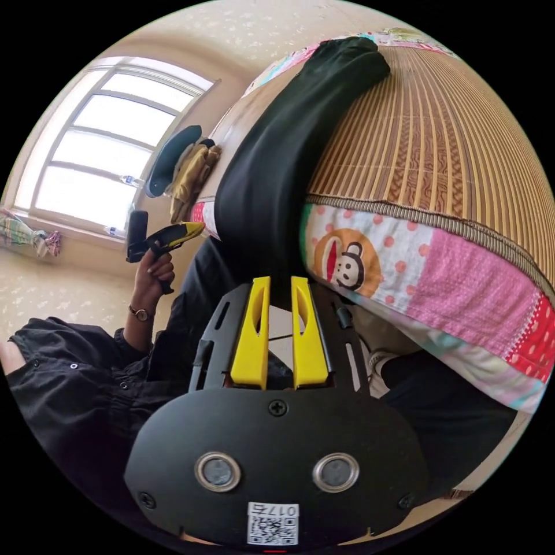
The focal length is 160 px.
Input: How far from the camera would you say the spot at x=190, y=189 is? Reply in plain English.
Output: The camera is 17.9 inches from the spot at x=190, y=189.
Input: How far from the camera would you say the spot at x=209, y=340 is? Reply in plain English.
Output: The camera is 2.9 inches from the spot at x=209, y=340.
Input: How far from the camera would you say the spot at x=222, y=313 is? Reply in plain English.
Output: The camera is 3.5 inches from the spot at x=222, y=313.
Input: How far from the camera would you say the spot at x=202, y=254 is? Reply in plain English.
Output: The camera is 17.6 inches from the spot at x=202, y=254.
Input: How far from the camera would you say the spot at x=383, y=302 is? Reply in plain English.
Output: The camera is 5.1 inches from the spot at x=383, y=302.
Input: How far from the camera would you say the spot at x=310, y=177 is? Reply in plain English.
Output: The camera is 6.6 inches from the spot at x=310, y=177.
